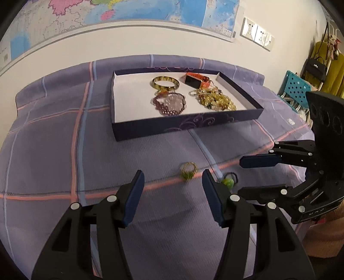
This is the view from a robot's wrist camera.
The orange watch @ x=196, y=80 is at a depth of 278 mm.
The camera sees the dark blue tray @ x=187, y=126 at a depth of 190 mm.
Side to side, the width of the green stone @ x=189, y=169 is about 21 mm.
